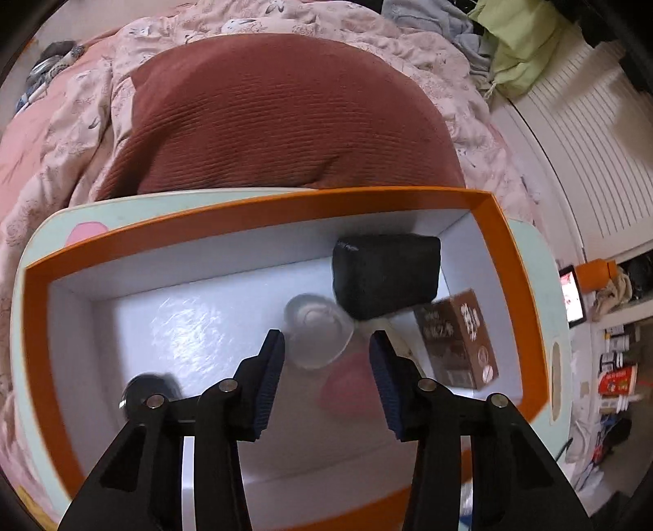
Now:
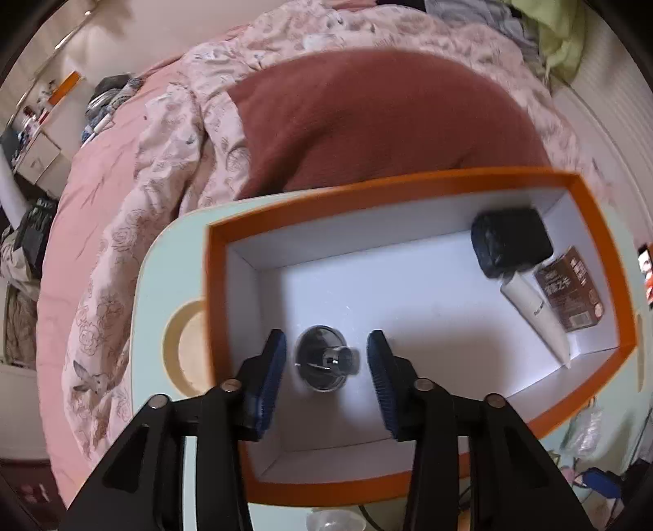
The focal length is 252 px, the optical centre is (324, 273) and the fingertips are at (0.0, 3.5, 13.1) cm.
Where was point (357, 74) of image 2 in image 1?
[232, 61]
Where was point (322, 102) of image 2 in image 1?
[177, 91]
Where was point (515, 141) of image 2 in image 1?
[415, 147]
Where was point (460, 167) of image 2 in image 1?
[328, 183]
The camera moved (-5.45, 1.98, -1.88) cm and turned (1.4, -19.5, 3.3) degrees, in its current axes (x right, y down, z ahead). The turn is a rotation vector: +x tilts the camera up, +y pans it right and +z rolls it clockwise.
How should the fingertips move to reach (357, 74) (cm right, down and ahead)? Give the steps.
In image 1: (232, 61)
Lens distortion: too large to triangulate
Depth ≈ 14.9 cm
Right of the camera ≈ 2.6 cm
Down from the camera ≈ -15.5 cm
Offset = (right, down, depth) - fingertips = (2.6, -15.5, 14.9) - (0.0, 3.5, 13.1) = (2.6, -19.0, 1.8) cm
Is that point where the fingertips would close? no
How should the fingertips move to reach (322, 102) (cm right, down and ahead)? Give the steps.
In image 1: (177, 91)
Lens distortion: too large to triangulate
Depth ≈ 15.5 cm
Right of the camera ≈ -0.2 cm
Down from the camera ≈ -12.7 cm
Offset = (right, down, depth) - fingertips = (-0.2, -12.7, 15.5) - (0.0, 3.5, 13.1) = (-0.2, -16.2, 2.4) cm
Is that point where the fingertips would close? no
